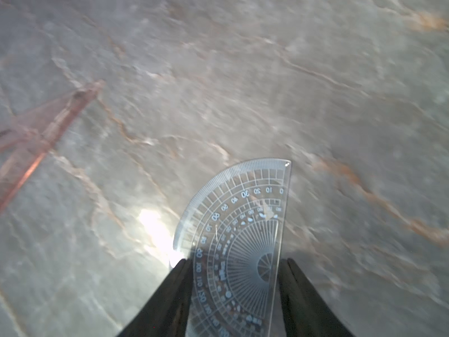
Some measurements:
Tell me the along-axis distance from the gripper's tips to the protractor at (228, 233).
11 mm
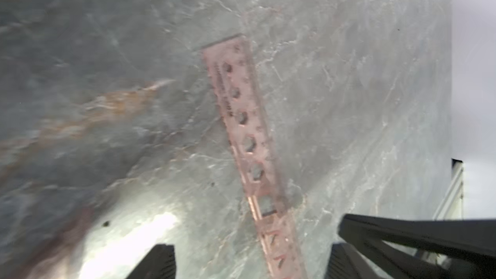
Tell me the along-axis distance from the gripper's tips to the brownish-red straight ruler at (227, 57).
80 mm
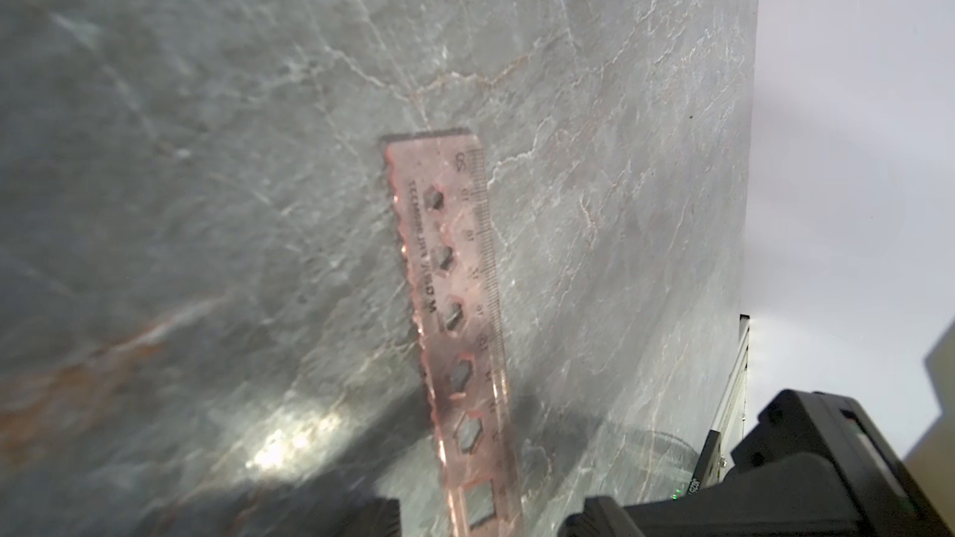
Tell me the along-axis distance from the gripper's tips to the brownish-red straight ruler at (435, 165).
38 mm
